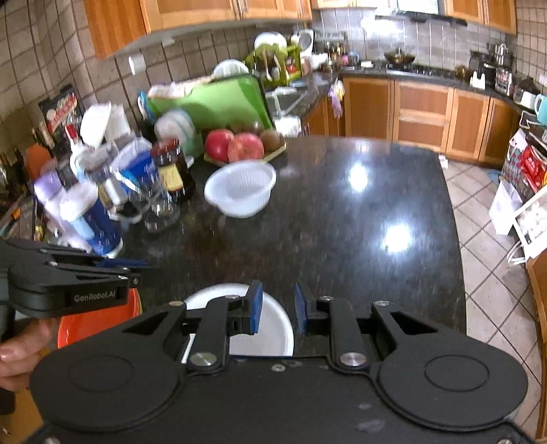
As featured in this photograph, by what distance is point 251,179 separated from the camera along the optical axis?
0.49 metres

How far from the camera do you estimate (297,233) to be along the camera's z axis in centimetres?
41.2

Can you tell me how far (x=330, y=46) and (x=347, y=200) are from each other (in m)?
2.63

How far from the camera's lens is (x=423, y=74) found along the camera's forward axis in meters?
1.85

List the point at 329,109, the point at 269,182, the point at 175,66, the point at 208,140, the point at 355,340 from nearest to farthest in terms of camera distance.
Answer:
the point at 355,340 < the point at 269,182 < the point at 208,140 < the point at 175,66 < the point at 329,109

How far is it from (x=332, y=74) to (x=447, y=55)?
147.6 cm

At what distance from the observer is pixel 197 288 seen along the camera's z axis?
360 millimetres

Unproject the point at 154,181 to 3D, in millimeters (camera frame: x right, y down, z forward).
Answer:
(-267, -93, 495)

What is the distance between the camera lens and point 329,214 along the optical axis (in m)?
0.43

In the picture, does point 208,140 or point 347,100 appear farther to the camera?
point 347,100

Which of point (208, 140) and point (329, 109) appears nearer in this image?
point (208, 140)

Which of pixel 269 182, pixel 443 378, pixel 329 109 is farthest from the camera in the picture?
pixel 329 109

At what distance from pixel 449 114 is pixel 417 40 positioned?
962 mm

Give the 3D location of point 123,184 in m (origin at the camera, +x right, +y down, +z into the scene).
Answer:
(-0.327, -0.084, 0.459)

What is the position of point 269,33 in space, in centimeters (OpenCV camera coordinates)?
(-7.5, -144.6, 154.0)

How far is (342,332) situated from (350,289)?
26.8 centimetres

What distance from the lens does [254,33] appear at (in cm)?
168.1

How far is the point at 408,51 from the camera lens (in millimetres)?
2094

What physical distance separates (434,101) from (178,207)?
8.094 feet

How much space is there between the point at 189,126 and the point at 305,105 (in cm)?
92.1

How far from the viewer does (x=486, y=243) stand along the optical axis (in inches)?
57.05

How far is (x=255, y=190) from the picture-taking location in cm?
50.1

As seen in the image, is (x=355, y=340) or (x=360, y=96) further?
(x=360, y=96)
